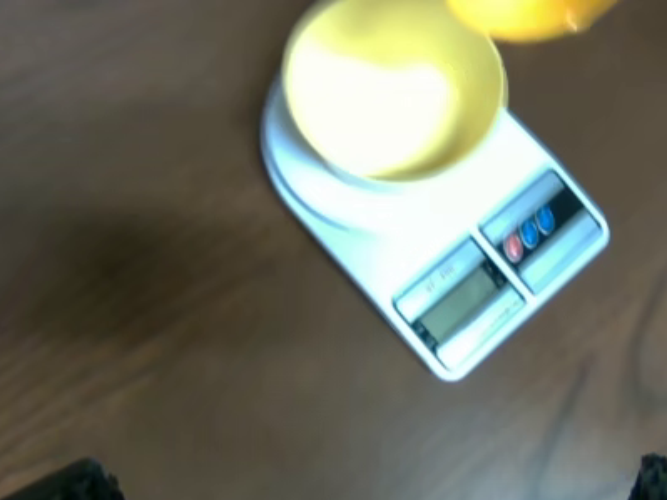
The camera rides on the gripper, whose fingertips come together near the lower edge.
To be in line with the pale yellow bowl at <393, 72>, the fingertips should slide 0.008 m right.
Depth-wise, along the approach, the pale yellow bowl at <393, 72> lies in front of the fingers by 0.295 m.
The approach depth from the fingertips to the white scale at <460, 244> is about 0.251 m.
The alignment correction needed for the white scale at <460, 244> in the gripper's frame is 0.050 m right and 0.046 m down.
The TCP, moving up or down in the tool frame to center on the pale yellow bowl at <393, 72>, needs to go 0.052 m up.
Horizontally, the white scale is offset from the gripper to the right.
